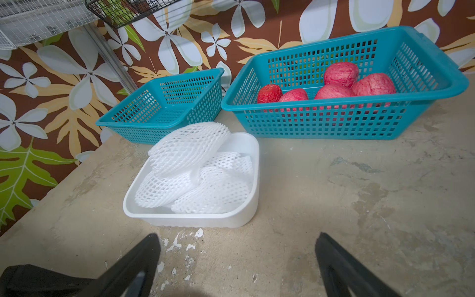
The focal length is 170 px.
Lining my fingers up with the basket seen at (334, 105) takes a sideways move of 15.5 cm to the right.
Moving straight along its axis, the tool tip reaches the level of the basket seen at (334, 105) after 20.6 cm.
